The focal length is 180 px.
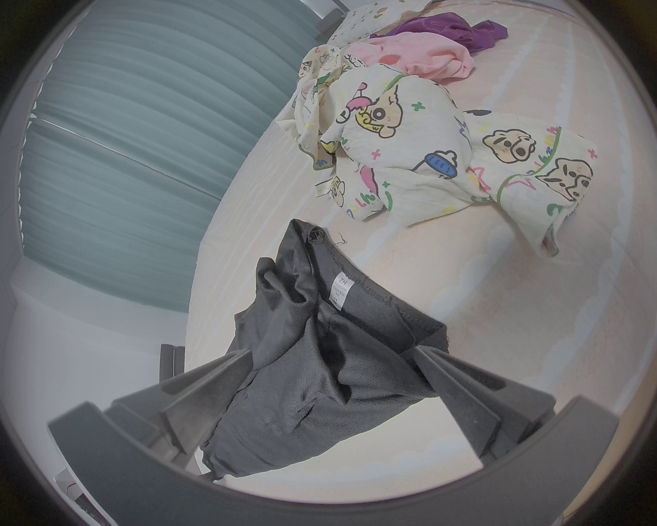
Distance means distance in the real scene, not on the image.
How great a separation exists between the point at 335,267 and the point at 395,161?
105mm

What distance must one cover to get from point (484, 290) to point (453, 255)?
0.031m

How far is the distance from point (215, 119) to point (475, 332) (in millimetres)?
1638

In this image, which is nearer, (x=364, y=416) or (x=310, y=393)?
(x=364, y=416)

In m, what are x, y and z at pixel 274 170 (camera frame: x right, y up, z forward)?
(-0.140, 0.242, 0.419)

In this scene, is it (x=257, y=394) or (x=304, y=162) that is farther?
(x=304, y=162)

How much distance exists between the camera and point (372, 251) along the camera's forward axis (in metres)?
0.155

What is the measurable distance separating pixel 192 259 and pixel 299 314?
6.496ft

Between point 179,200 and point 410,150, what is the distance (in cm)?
174.3

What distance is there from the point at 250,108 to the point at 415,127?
1.516m

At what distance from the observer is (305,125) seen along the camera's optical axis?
14.2cm

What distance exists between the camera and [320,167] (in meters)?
0.190

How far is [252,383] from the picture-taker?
18.6 cm

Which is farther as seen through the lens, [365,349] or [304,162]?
[304,162]

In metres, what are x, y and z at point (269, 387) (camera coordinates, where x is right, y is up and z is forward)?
(-0.063, -0.132, 0.161)

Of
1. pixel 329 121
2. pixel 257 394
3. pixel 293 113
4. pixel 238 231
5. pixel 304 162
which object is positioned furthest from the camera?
pixel 238 231

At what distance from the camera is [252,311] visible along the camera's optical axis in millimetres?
217

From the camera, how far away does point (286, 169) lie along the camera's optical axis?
1.185 ft

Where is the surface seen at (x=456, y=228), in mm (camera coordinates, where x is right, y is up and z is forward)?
(93, 25, 110)

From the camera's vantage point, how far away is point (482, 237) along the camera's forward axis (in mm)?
96

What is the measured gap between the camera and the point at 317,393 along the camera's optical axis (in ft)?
0.403

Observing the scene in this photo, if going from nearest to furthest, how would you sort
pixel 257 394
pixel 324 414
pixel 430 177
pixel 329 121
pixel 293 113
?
1. pixel 430 177
2. pixel 324 414
3. pixel 329 121
4. pixel 257 394
5. pixel 293 113

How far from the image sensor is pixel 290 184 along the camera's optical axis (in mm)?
317
